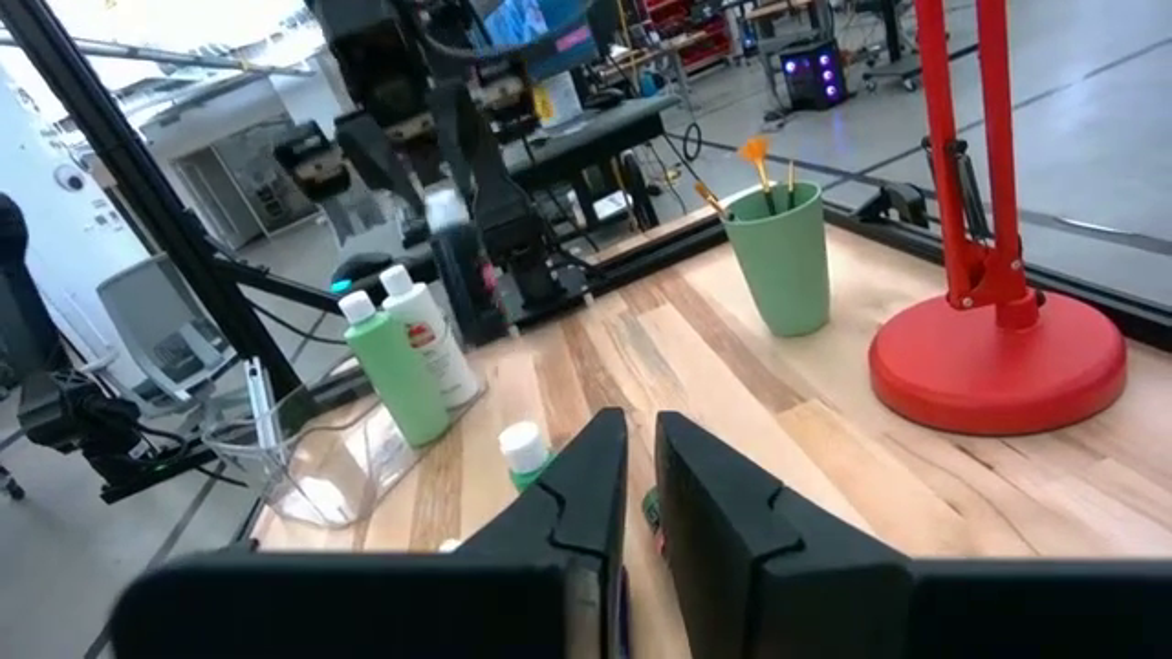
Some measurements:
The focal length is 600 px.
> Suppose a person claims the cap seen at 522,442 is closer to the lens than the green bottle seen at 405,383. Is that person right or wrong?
Right
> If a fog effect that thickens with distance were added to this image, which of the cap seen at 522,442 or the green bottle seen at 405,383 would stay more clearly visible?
The cap
